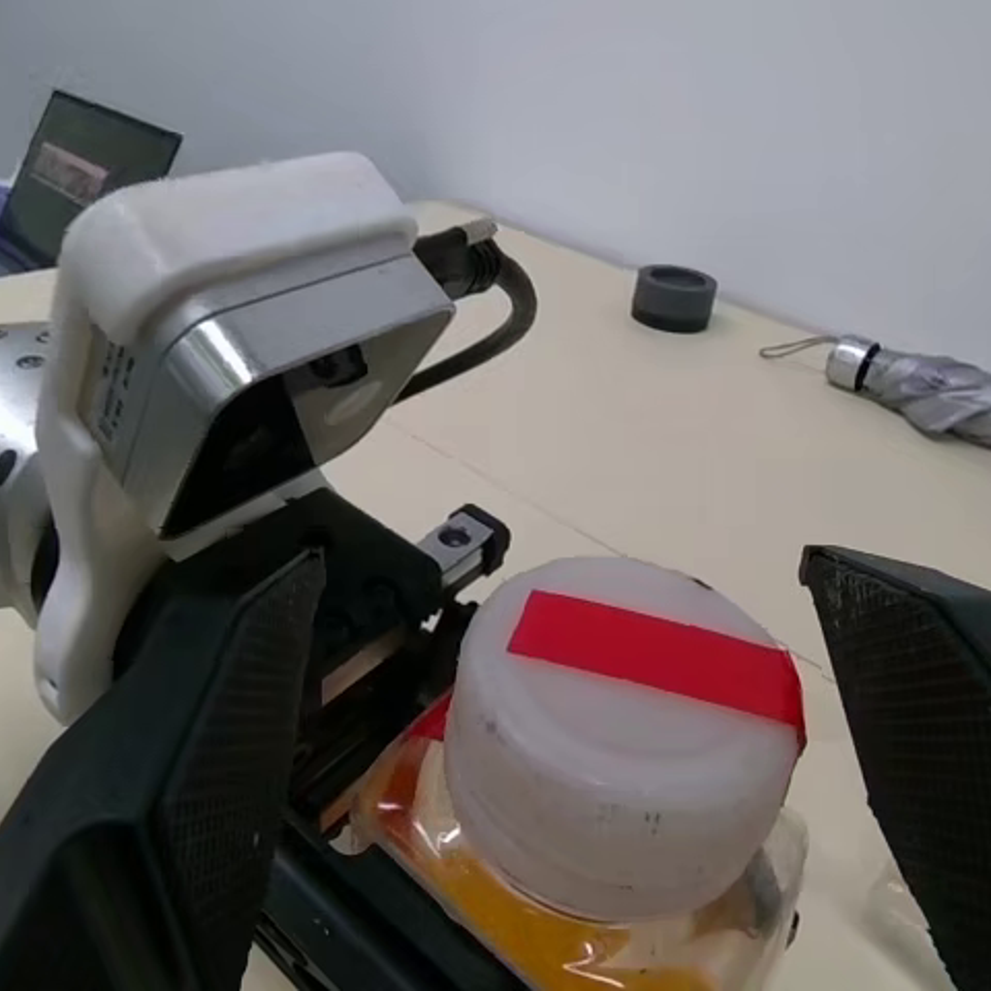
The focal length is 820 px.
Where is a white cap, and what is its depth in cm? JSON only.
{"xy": [622, 795], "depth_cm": 8.3}
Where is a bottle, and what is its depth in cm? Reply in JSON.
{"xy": [581, 804], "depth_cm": 8.4}
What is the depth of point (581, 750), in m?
0.085
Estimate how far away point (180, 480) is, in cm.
10.1
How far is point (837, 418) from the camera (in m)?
0.545
